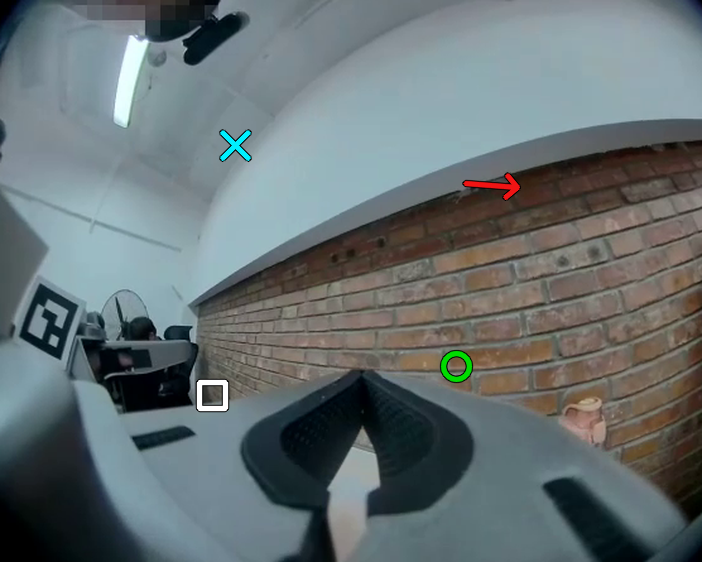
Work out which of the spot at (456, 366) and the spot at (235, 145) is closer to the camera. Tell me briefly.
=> The spot at (456, 366) is the nearer one.
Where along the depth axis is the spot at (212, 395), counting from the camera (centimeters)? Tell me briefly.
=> I'd say 127.2 centimetres.
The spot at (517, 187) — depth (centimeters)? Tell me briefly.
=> 34.9 centimetres or so.
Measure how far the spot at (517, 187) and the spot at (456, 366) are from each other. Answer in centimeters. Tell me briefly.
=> approx 46.8 centimetres
